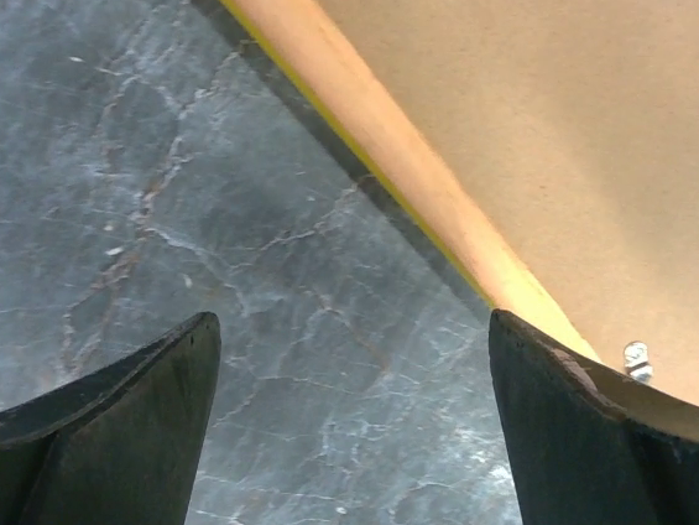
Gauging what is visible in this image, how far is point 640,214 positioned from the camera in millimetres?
176

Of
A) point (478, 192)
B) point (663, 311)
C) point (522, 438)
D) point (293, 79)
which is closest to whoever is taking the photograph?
point (522, 438)

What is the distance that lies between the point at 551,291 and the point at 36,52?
16.4 cm

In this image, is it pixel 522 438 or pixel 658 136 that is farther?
pixel 658 136

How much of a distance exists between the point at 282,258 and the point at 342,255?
0.018 meters

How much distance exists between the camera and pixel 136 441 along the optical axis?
0.092 m

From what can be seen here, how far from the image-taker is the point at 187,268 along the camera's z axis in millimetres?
158

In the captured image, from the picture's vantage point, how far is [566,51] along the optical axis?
0.508ft

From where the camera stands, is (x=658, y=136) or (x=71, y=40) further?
(x=658, y=136)

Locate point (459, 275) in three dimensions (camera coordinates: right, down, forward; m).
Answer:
(0.037, 0.004, 0.179)

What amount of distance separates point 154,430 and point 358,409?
98 millimetres

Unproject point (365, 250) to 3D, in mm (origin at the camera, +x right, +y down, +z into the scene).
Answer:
(5, -4, 169)

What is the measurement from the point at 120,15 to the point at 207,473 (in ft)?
0.466

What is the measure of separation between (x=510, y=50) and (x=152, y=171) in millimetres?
106

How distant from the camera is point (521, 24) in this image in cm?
14.9

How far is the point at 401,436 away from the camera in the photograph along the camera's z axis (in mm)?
195

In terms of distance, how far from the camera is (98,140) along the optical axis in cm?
14.1

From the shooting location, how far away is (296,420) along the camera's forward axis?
18.3cm

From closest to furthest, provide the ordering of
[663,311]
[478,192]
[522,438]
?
[522,438]
[478,192]
[663,311]

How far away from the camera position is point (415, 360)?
0.610 ft

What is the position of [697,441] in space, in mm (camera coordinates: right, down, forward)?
(40, 20, 60)

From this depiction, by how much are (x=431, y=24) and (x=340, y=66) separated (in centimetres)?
2.9
